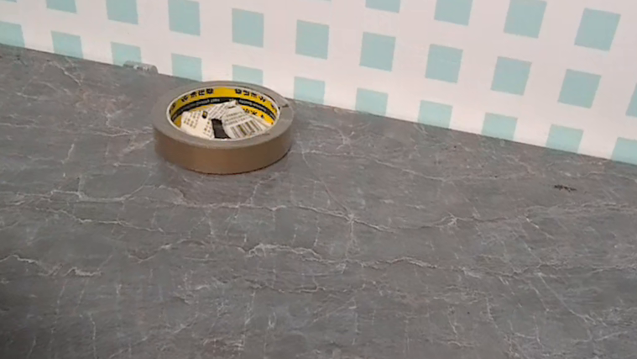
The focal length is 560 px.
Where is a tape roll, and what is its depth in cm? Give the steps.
Location: (191, 151)
Edges: (153, 128), (292, 128)
Apparent size = 292 − 153 = 139 px
Real size ≈ 9.6 cm
Distance from the camera = focal length × real size / apparent size = 560 × 9.6 / 139 = 38.7 cm
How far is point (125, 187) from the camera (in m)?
0.367
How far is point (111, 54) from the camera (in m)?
0.550
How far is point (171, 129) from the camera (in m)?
0.391
